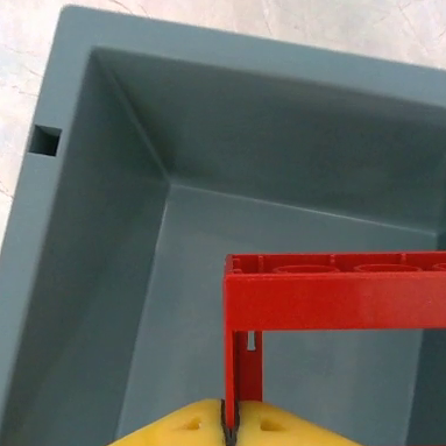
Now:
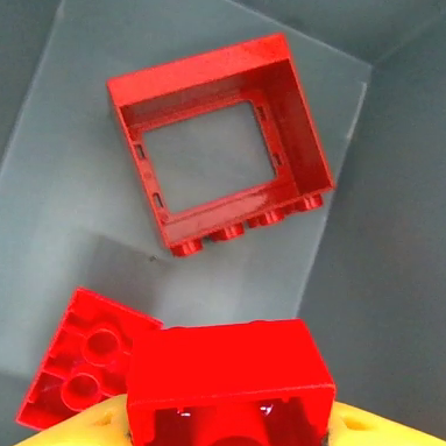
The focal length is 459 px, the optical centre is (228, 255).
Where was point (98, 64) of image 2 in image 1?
[192, 285]
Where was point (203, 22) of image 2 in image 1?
[273, 230]
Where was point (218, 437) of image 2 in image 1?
moved
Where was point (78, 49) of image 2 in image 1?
[175, 276]
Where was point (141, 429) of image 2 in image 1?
on the gripper
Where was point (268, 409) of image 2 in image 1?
moved
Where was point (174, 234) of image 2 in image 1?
hidden
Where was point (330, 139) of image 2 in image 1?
hidden
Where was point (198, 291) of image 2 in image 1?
out of view
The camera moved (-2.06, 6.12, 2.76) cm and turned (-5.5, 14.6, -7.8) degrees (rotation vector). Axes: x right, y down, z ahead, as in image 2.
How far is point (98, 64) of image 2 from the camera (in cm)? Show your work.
Same point in image 1: (192, 285)
Lens distortion: small
With the camera's turn undone = (192, 285) rotated by (5.5, -14.6, 7.8) degrees = (69, 227)
Parallax in y = 227 - 64 = 163 px
Pixels from centre = 227 - 255 = -28 px
Depth = (focal length * move down - pixels from centre * move ahead) / parallax = (459 * 6.12 - (-28) * 2.76) / 163 = (2809.08 - (-77.28)) / 163 = 2886.36 / 163 = 17.7 cm
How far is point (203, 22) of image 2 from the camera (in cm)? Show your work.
Same point in image 1: (273, 230)
Lens distortion: small
With the camera's turn undone = (273, 230) rotated by (5.5, -14.6, 7.8) degrees = (162, 183)
Parallax in y = 183 - 22 = 161 px
Pixels from centre = 183 - 255 = -72 px
Depth = (focal length * move down - pixels from centre * move ahead) / parallax = (459 * 6.12 - (-72) * 2.76) / 161 = (2809.08 - (-198.72)) / 161 = 3007.8 / 161 = 18.7 cm
